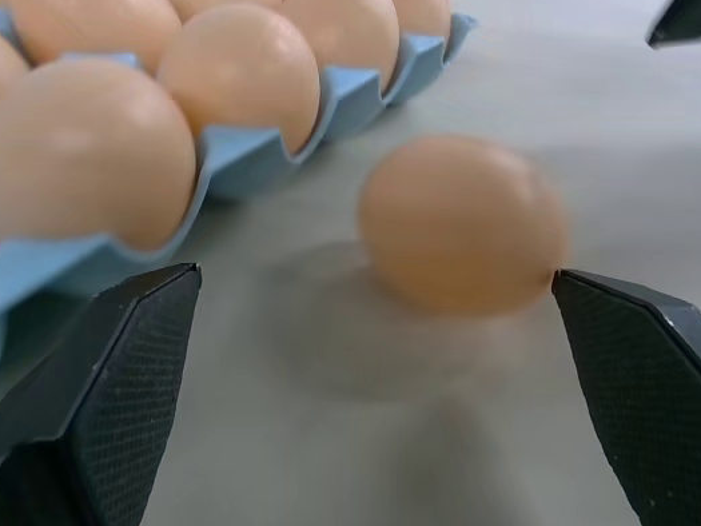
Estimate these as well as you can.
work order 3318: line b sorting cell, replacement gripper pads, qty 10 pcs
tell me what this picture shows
a robot gripper's dark jaws are open near a single brown egg on a pale surface, with a blue tray of brown eggs at the upper left.

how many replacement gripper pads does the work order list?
10 pcs

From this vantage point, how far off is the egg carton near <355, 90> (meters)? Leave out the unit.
0.16

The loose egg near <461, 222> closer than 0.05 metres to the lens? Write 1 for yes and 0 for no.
0

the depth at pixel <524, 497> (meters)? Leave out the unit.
0.10

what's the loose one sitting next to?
the loose egg is next to a blue tray filled with more eggs.

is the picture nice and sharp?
no, it's a bit soft and blurry.

